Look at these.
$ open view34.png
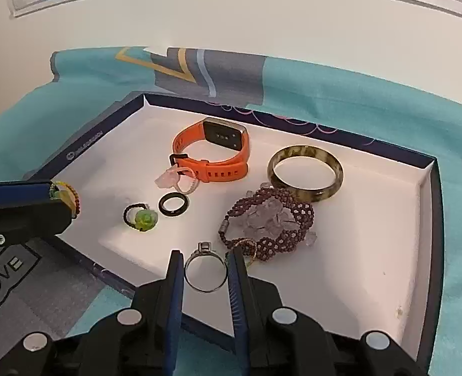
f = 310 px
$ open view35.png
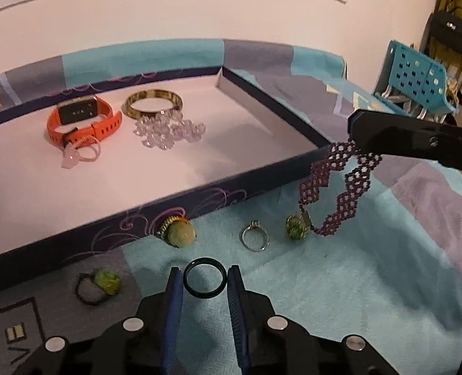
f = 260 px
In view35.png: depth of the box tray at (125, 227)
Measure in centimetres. Approx. 13.4 cm.
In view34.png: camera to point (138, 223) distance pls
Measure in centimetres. Approx. 20.7 cm.
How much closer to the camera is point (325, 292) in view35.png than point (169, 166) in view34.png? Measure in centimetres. 11.2 cm.
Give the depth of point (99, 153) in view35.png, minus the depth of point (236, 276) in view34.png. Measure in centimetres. 9.4 cm.
